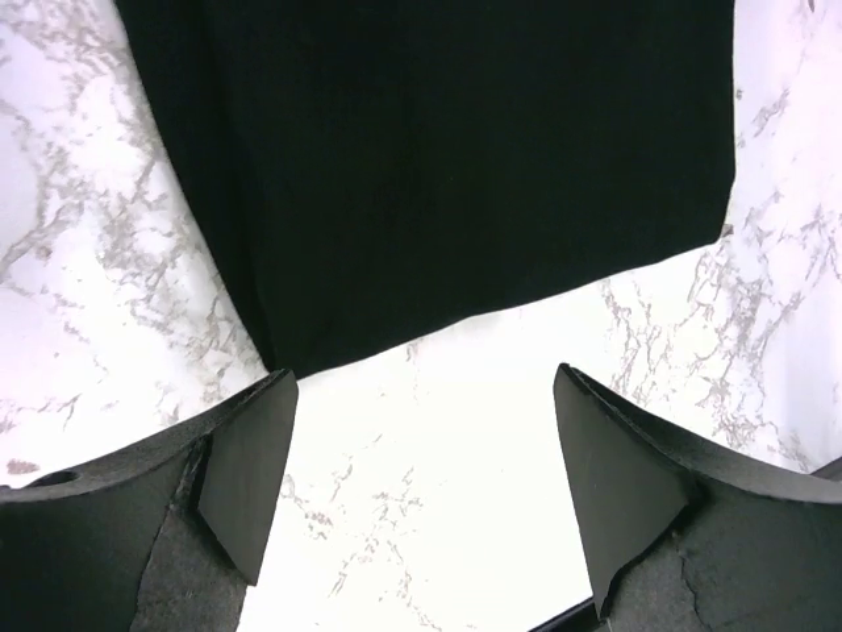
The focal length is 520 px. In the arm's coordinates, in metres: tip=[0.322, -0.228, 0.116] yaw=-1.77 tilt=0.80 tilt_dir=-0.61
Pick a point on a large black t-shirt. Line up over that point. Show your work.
Large black t-shirt: pixel (401, 167)
Where the gripper would land: (343, 326)
Offset right in the image ≈ 0.028 m
Offset up in the image ≈ 0.072 m
Image right, in the arm's axes = (cos(yaw), sin(yaw)) = (cos(-1.77), sin(-1.77)) = (-0.198, -0.980)
Image up, in the arm's axes = (-sin(yaw), cos(yaw)) = (0.980, -0.198)
Move = offset right × image right + offset up × image up = 0.028 × (-0.198, -0.980) + 0.072 × (0.980, -0.198) = (0.065, -0.042) m
Target = tip + move = (0.322, -0.228) + (0.065, -0.042) = (0.387, -0.270) m
Distance to move = √(0.065² + (-0.042)²) = 0.077 m
Lined up before moving (within 0.02 m)? 0.077 ≥ 0.02, so no
